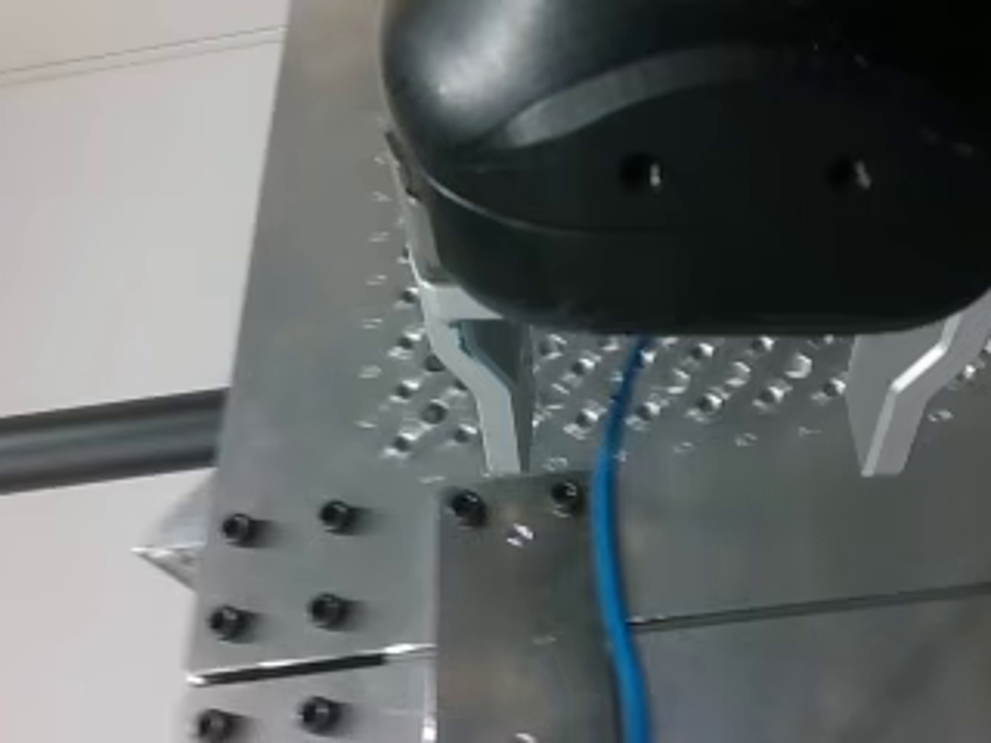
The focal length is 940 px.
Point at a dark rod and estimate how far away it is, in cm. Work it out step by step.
Position in the image: (140, 438)
Endpoints: (86, 409), (95, 480)
Span in pixels = √((95 - 86)² + (480 - 409)²) = 72 px
Actual span ≈ 2.7 cm
Depth = focal length × actual span / span in pixels = 940 × 2.7 / 72 = 35.2 cm
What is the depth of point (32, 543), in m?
1.13
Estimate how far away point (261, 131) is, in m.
1.39
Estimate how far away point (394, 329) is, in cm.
33.0
